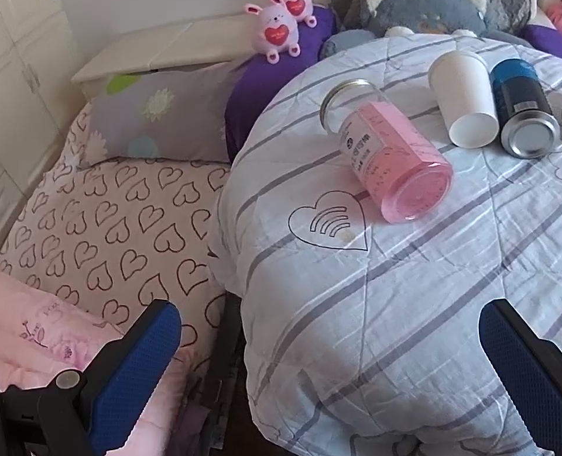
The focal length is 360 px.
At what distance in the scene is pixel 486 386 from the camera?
196mm

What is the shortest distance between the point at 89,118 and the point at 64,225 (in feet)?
1.395

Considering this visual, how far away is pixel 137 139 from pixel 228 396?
0.810 m

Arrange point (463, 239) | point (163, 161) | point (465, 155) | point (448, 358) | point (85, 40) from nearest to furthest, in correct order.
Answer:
1. point (448, 358)
2. point (463, 239)
3. point (465, 155)
4. point (163, 161)
5. point (85, 40)

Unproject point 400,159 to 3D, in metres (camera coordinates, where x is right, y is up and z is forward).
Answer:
(0.086, 0.049, 0.249)

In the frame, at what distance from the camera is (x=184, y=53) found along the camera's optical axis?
118.1cm

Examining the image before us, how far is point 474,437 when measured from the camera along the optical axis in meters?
0.196

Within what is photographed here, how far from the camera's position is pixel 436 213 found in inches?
11.21

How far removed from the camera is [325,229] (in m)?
0.296

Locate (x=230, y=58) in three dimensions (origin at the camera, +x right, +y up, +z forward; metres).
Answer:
(-0.181, 0.558, 1.101)

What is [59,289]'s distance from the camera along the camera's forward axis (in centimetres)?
86.7

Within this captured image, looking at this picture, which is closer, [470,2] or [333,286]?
[333,286]

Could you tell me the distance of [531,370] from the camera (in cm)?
6.9

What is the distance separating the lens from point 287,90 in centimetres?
44.4

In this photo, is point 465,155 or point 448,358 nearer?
point 448,358

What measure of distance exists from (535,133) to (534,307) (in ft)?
0.572

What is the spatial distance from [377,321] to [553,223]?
183mm

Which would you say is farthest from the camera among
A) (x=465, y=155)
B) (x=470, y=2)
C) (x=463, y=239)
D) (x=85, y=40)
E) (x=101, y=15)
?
(x=85, y=40)

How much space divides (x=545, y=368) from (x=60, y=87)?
6.906 feet

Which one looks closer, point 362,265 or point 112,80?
point 362,265

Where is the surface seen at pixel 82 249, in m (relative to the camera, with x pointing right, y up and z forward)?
(-0.576, -0.073, 0.935)

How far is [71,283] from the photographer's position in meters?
0.871

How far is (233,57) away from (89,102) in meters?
0.799
